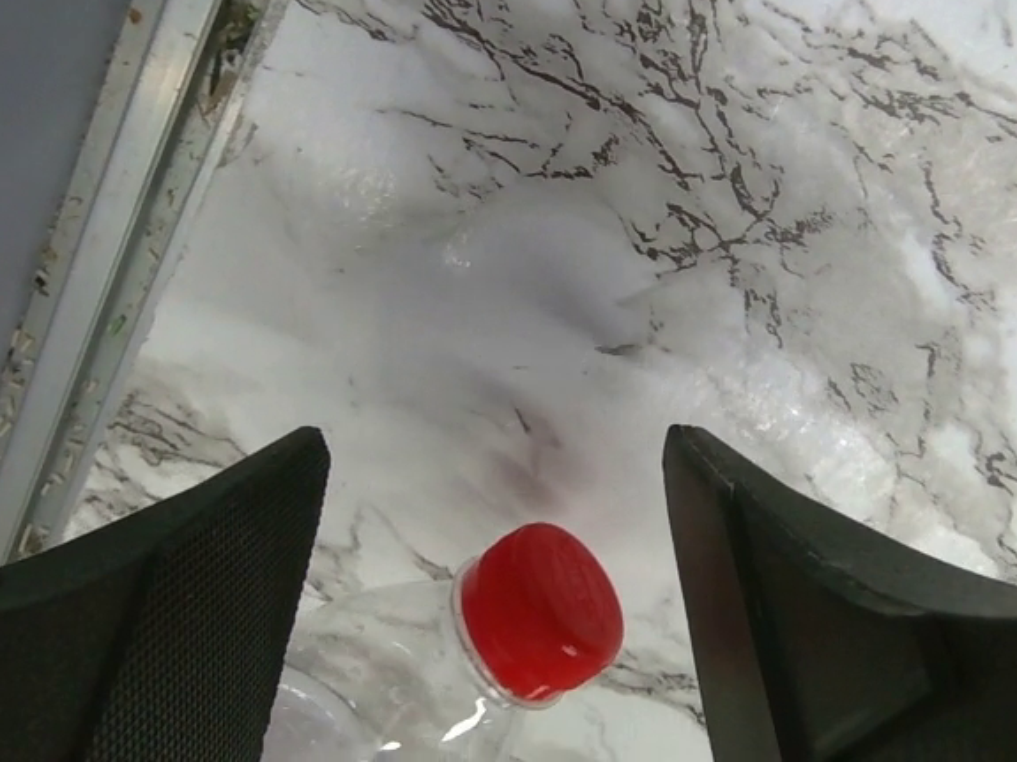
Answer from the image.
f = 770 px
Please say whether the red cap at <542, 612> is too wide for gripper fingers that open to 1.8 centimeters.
Yes
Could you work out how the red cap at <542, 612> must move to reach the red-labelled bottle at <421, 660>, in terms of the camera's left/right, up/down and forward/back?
Left by 3.2 centimeters, down by 3.6 centimeters and forward by 6.5 centimeters
